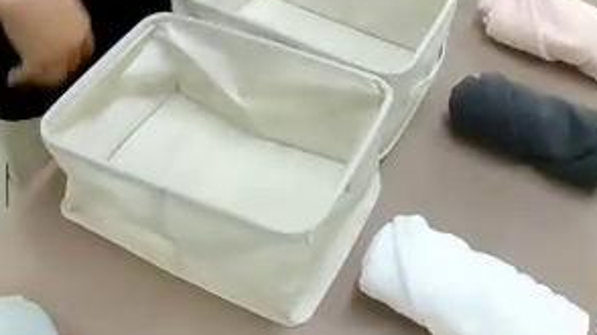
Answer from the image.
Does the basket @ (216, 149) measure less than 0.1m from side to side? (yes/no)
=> No
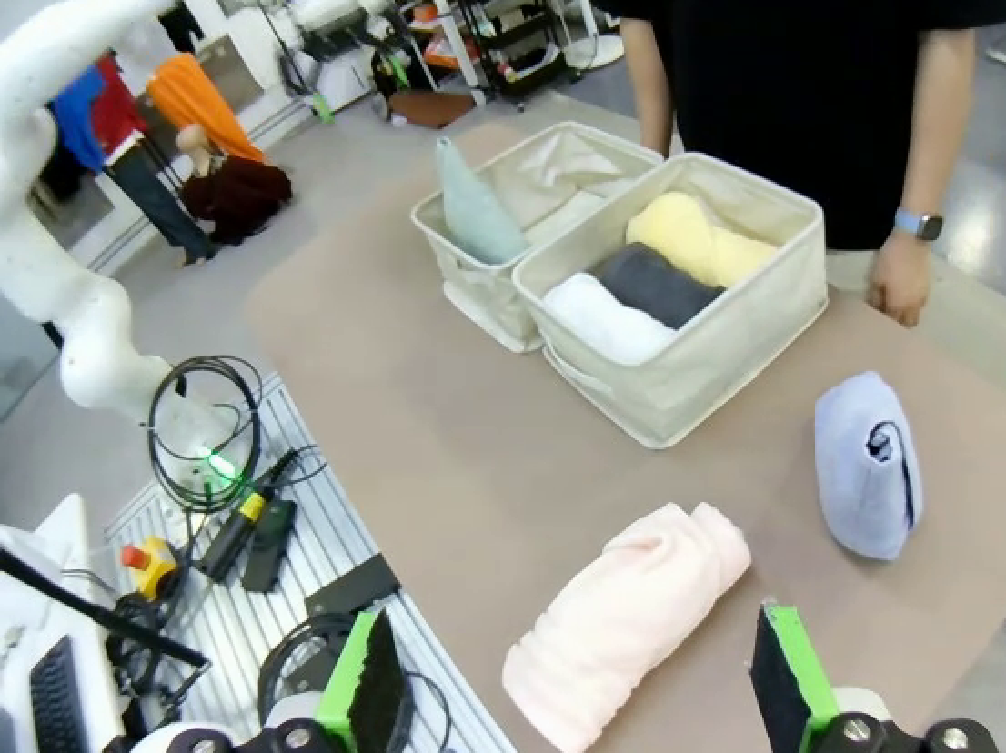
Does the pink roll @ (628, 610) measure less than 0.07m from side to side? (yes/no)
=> No
